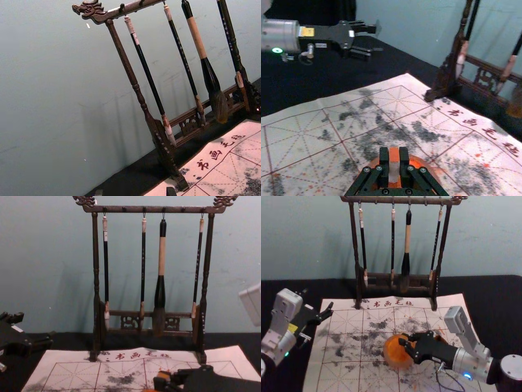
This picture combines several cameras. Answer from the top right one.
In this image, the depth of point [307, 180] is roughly 22.3 centimeters.
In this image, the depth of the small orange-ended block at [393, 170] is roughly 14.7 centimeters.
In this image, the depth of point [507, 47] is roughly 38.4 centimeters.
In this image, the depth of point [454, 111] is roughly 36.3 centimeters.
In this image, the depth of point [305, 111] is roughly 33.5 centimeters.
